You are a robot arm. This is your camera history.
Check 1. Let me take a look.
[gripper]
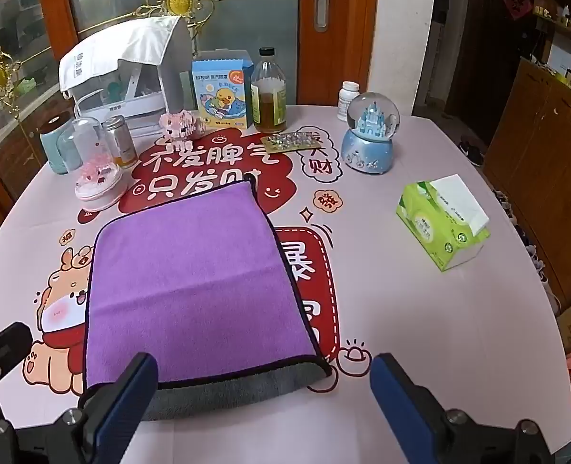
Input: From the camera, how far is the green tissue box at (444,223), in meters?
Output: 0.377 m
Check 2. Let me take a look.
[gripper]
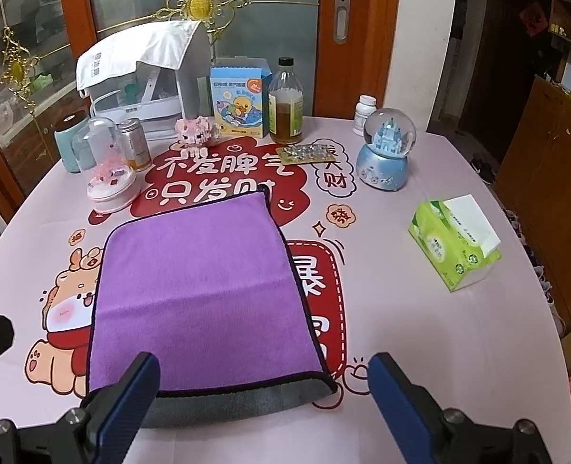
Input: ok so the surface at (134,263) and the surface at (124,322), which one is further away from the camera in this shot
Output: the surface at (134,263)
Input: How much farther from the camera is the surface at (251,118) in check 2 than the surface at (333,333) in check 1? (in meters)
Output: 0.304 m
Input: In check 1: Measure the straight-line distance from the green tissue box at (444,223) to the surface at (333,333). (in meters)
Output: 0.224 m
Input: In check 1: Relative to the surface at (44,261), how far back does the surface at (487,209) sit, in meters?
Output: 0.127 m
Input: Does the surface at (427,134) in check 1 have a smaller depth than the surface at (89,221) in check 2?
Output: no
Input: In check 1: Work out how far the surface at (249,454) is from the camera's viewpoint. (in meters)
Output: 0.230 m
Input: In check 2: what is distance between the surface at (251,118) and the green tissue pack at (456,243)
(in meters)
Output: 0.497 m
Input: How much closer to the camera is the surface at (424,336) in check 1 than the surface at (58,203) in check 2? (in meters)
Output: 0.179 m
